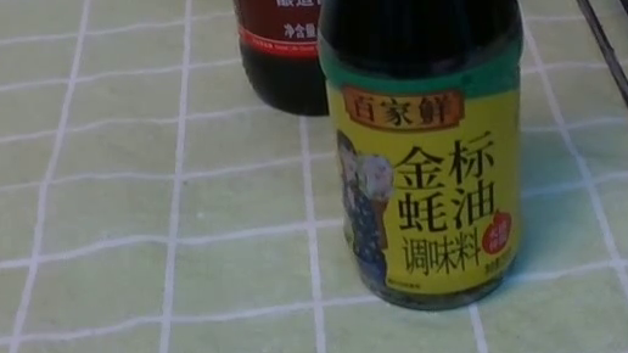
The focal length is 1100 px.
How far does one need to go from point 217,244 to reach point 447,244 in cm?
9.0

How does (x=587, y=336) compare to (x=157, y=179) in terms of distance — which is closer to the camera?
(x=587, y=336)

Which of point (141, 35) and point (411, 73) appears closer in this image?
point (411, 73)

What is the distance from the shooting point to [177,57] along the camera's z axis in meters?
0.48

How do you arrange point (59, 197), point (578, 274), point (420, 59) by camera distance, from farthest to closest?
point (59, 197) > point (578, 274) > point (420, 59)

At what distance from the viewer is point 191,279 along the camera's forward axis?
358 millimetres

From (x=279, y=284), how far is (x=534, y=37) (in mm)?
172

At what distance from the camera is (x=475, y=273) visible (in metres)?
0.32

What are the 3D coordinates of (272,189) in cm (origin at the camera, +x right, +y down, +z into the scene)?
(-1.5, 0.5, 39.3)

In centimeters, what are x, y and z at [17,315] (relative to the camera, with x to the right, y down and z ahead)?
(-9.4, 4.5, 35.4)

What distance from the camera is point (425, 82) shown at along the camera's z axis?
28.4 cm

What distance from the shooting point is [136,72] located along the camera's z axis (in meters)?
0.47

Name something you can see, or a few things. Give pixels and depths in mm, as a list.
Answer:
- short bottle (424, 144): 295 mm

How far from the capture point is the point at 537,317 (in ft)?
1.06

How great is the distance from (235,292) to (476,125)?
0.10 meters

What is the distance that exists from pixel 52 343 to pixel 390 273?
10.7cm

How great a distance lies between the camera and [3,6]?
53.1 cm

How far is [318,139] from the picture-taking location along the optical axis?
416 mm
